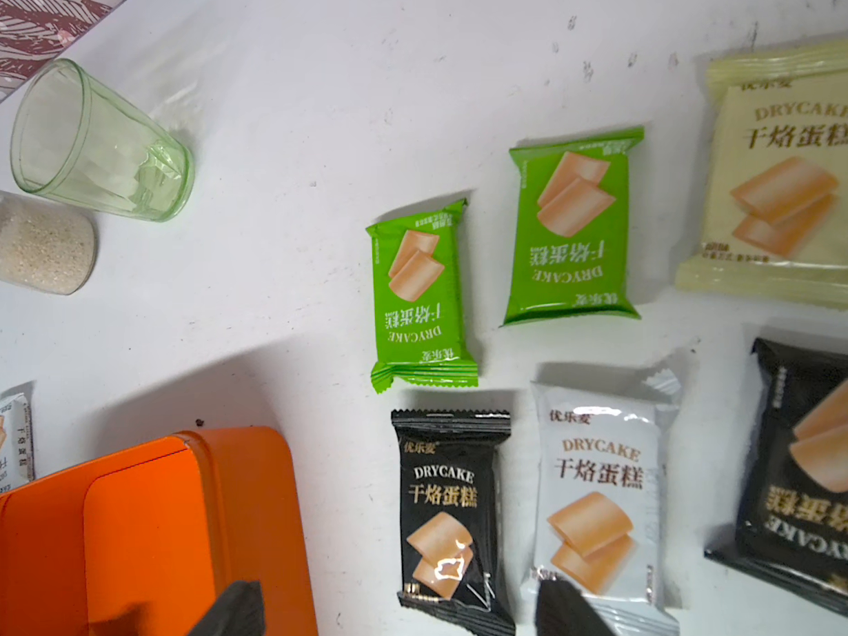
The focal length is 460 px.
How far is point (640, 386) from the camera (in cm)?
18.1
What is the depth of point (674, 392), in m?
0.172
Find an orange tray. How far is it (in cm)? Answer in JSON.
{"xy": [119, 545], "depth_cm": 30.4}
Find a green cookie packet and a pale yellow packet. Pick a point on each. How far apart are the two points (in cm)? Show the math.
Green cookie packet: pixel (569, 258), depth ≈ 18.9 cm
Pale yellow packet: pixel (795, 99), depth ≈ 16.2 cm
Offset across the image ≈ 8.4 cm
Depth offset = 18.9 - 16.2 = 2.7 cm
Total distance = √(offset across the image² + depth offset²) = √(8.4² + 2.7²) = 8.8 cm
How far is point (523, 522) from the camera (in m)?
0.198
